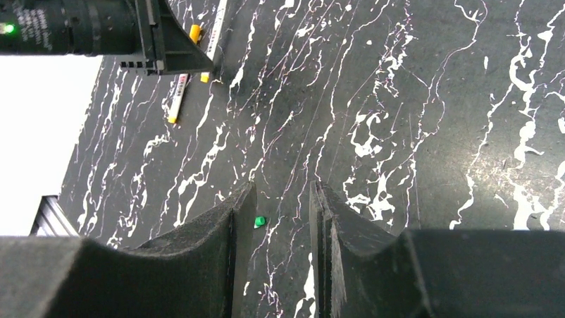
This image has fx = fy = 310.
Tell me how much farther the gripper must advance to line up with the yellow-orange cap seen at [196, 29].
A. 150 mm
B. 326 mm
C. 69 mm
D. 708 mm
B
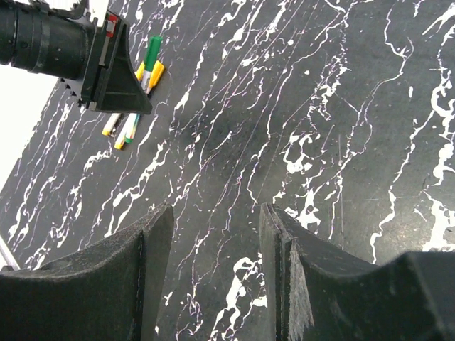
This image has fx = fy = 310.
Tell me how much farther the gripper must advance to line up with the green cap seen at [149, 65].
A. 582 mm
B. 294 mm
B
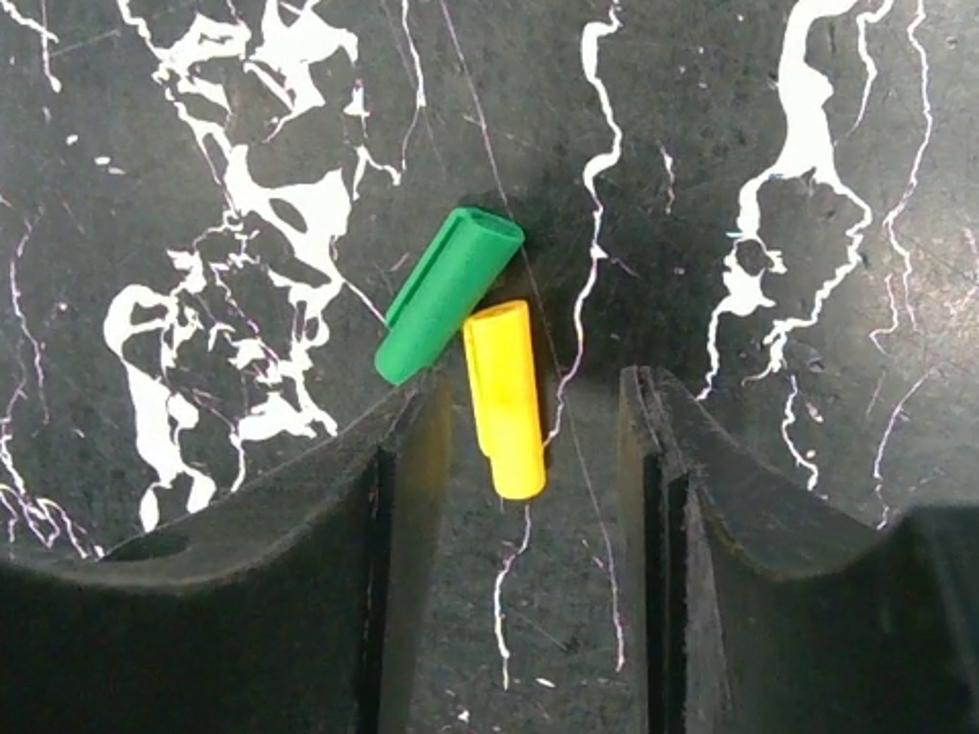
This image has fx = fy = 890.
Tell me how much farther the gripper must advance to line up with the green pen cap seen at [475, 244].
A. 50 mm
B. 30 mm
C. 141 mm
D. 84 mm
B
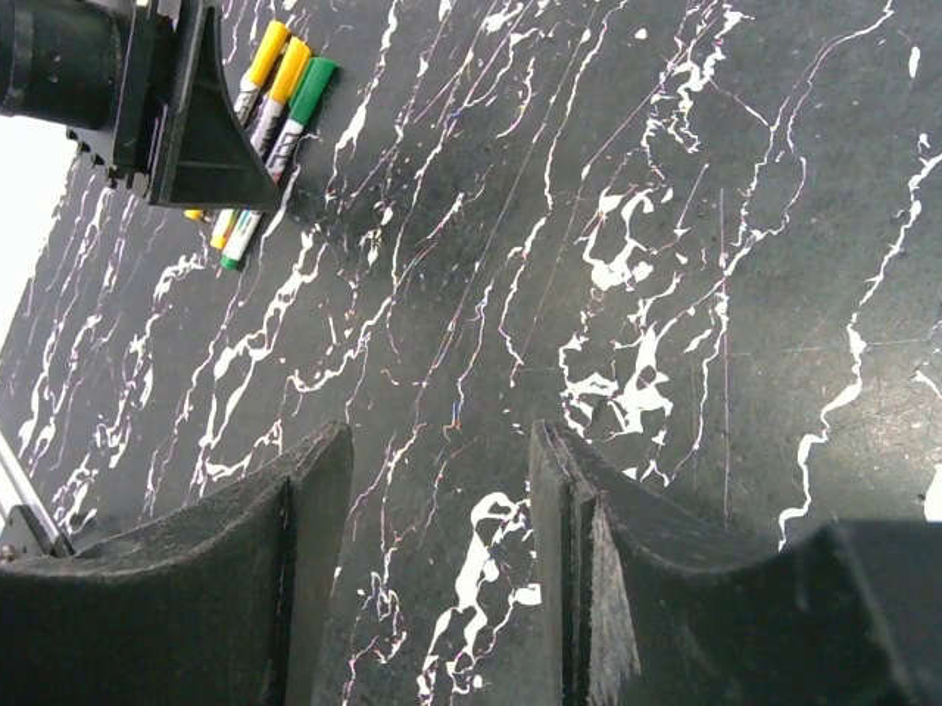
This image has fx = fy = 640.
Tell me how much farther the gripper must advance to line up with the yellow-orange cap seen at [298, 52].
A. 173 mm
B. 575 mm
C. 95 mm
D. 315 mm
D
